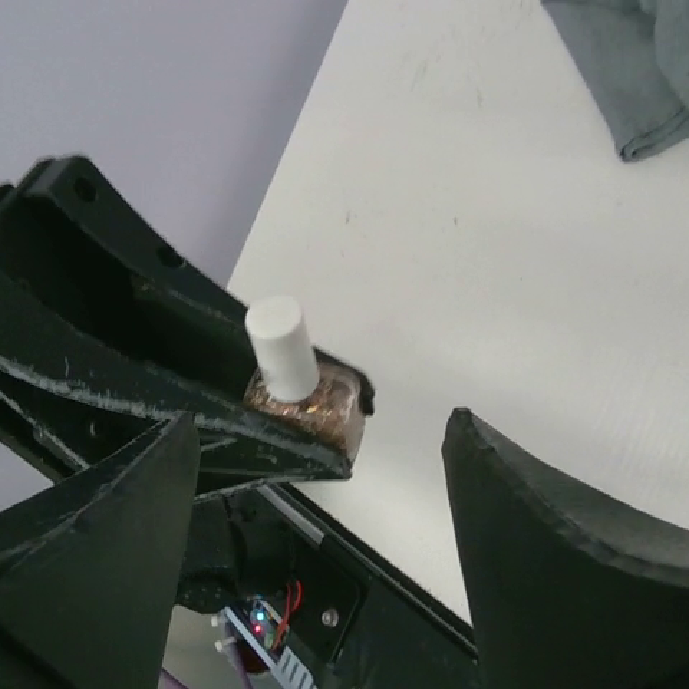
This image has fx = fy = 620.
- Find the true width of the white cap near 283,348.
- ~0.6 inches.
